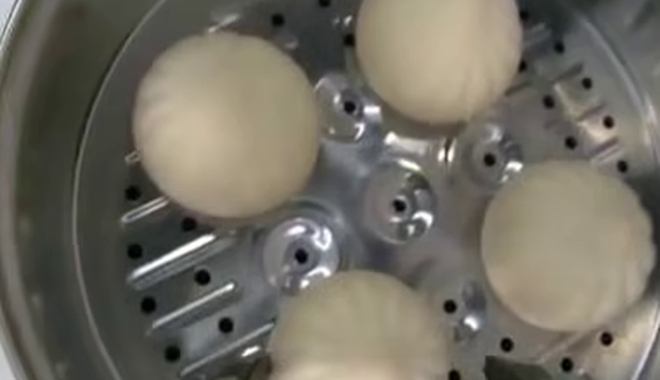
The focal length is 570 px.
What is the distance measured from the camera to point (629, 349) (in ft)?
0.827

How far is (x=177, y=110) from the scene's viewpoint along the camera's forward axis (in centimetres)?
20.7

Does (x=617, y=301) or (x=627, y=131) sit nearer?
(x=617, y=301)

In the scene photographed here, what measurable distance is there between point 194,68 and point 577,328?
0.186 meters

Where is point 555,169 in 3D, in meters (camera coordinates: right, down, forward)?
(0.096, -0.009, 0.238)

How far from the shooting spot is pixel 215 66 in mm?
212

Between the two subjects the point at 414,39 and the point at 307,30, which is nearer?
the point at 414,39

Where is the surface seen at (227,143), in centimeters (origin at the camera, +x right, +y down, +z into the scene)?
(-3.7, -1.7, 20.8)

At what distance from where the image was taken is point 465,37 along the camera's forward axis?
9.05 inches

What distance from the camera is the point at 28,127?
0.195 m

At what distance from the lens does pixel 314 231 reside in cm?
25.2

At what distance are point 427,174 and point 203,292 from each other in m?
0.114

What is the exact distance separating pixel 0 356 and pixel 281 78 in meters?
0.279

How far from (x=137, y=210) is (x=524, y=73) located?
0.194 m

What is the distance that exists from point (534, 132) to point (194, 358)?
18.9cm

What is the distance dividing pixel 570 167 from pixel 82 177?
0.668 feet

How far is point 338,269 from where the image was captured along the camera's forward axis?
25.0 centimetres

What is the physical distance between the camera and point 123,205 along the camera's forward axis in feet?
0.809

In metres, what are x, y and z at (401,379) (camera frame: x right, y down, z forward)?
(0.030, 0.078, 0.230)

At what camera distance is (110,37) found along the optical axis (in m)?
0.246

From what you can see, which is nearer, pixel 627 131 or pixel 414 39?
pixel 414 39
